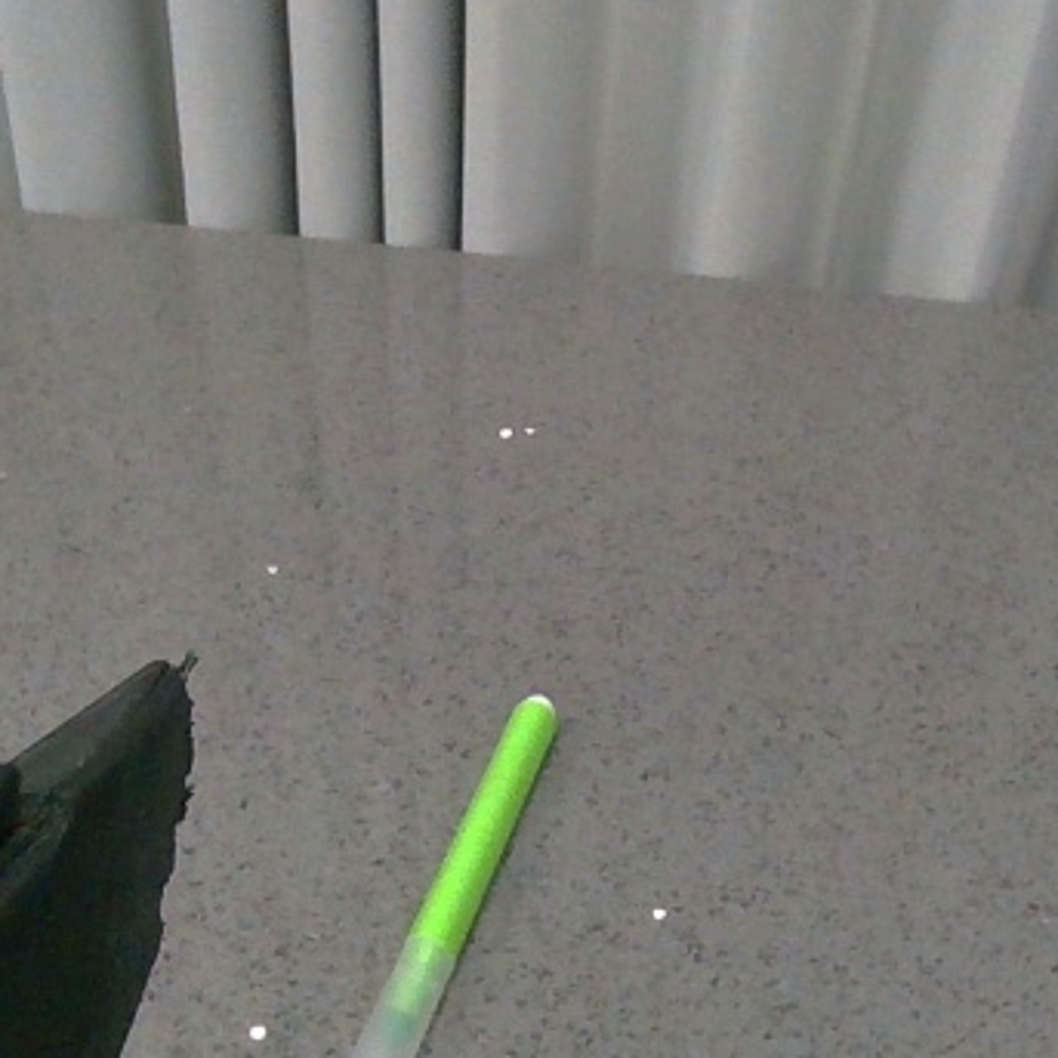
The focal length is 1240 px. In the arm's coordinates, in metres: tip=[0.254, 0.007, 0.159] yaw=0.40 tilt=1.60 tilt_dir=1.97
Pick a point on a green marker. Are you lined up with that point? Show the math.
Green marker: pixel (439, 929)
Where the gripper would land if it went straight down: below the picture
Error right in the picture: about -0.039 m
Error up in the picture: about 0.156 m
Picture right, in the arm's axes = (cos(yaw), sin(yaw)) = (cos(0.40), sin(0.40)) = (0.921, 0.389)
Picture up, in the arm's axes = (-sin(yaw), cos(yaw)) = (-0.389, 0.921)
Move = error right * picture right + error up * picture up = -0.039 * (0.921, 0.389) + 0.156 * (-0.389, 0.921) = (-0.097, 0.129) m
Target = tip + move = (0.254, 0.007) + (-0.097, 0.129) = (0.157, 0.136) m
Distance to move = sqrt((-0.097)^2 + 0.129^2) = 0.161 m
Lined up (within 0.02 m)? 0.161 >= 0.02, so no
